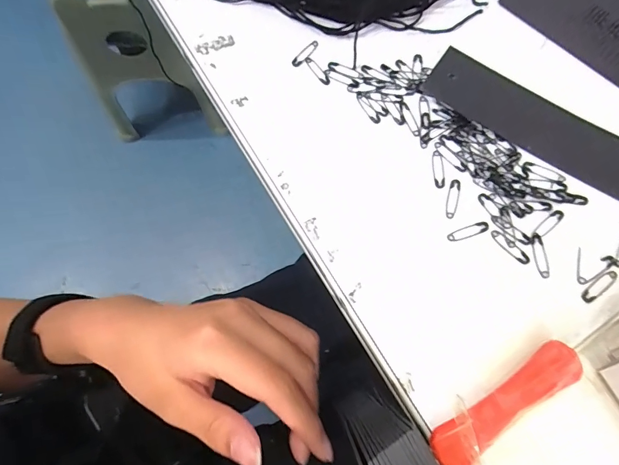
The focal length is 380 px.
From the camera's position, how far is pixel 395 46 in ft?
0.649

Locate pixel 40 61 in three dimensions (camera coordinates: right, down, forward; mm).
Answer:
(-772, -489, 1097)

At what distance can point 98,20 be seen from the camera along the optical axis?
0.682 m

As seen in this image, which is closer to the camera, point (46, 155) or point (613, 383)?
point (613, 383)

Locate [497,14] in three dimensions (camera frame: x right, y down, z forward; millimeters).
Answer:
(100, -116, 204)

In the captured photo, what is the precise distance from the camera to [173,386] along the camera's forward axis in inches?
7.55

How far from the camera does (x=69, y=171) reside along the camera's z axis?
4.196ft

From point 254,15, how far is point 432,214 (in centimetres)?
14.1

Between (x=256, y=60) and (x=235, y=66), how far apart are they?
1.1cm

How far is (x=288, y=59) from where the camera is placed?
0.194 metres

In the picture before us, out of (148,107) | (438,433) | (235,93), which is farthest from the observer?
(148,107)

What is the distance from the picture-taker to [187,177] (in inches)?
44.60

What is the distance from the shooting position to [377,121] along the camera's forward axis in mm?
185

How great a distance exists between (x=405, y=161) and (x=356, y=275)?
59mm

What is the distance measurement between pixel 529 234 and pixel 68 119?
4.361ft

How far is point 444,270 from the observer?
0.533ft

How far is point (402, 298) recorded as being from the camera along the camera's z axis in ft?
0.524

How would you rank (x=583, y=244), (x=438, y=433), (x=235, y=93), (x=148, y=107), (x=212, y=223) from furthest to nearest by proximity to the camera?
1. (x=212, y=223)
2. (x=148, y=107)
3. (x=235, y=93)
4. (x=583, y=244)
5. (x=438, y=433)

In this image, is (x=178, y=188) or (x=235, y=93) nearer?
(x=235, y=93)

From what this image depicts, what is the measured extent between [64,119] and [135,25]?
66.7 cm

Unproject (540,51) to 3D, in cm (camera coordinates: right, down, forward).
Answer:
(11.9, -9.3, 19.7)

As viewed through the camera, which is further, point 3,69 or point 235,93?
point 3,69

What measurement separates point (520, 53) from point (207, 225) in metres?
1.177
